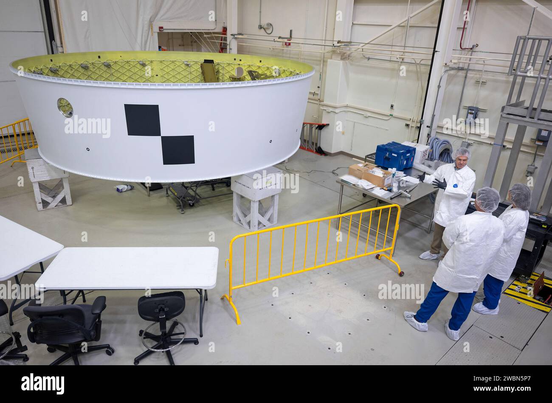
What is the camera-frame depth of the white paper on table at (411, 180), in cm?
610.9
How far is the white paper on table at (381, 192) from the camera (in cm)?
569.9
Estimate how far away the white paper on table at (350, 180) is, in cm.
609.0
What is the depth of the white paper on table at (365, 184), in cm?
587.9
